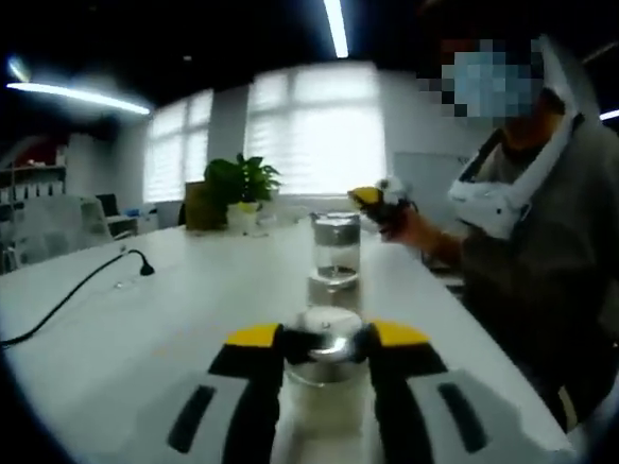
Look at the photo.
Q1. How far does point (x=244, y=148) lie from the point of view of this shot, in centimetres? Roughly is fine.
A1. I'd say 273 cm.

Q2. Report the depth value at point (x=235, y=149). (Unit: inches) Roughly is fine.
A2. It's roughly 109 in from the lens.

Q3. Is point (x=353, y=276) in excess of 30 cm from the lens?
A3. No

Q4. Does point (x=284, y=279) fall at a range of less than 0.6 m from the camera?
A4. Yes

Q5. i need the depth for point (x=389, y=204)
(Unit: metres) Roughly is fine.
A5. It's roughly 0.41 m from the lens.

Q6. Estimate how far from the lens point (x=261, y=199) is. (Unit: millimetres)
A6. 1087 mm, roughly.

